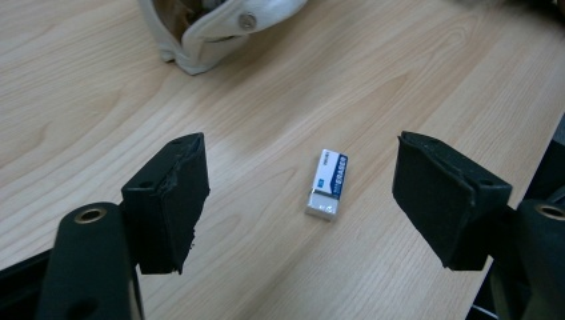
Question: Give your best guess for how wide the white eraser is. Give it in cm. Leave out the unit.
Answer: 1.7

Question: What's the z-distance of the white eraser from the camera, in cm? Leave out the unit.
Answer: 17.2

